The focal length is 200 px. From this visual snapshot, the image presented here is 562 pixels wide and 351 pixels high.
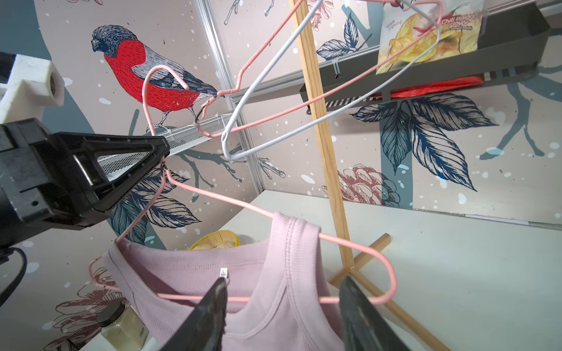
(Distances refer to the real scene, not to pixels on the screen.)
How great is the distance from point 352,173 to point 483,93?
370mm

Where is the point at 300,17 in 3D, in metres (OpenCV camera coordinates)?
(0.026, -0.208, 0.281)

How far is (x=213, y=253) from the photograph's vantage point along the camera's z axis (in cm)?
24.4

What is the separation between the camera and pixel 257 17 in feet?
2.12

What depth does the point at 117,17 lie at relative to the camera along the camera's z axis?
1.801 ft

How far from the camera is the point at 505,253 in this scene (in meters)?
0.40

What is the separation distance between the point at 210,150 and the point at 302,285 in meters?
0.72

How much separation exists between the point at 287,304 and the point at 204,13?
89.7 cm

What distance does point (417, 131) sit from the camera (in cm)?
55.0

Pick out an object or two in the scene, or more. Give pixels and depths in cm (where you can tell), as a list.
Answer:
- small jar [125, 328]: 40.6 cm
- pink wire hanger [212, 198]

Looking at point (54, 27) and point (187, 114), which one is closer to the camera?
point (54, 27)

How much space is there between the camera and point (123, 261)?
0.753ft

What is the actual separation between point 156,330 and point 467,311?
47.9 cm

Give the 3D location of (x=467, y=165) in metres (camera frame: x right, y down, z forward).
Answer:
(0.486, -0.018, 0.516)

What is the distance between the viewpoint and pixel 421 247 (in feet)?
1.53

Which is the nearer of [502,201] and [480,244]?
[480,244]

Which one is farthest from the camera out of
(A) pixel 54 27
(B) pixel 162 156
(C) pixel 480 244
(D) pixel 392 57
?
(A) pixel 54 27

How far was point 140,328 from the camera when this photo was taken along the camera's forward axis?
43.8 centimetres
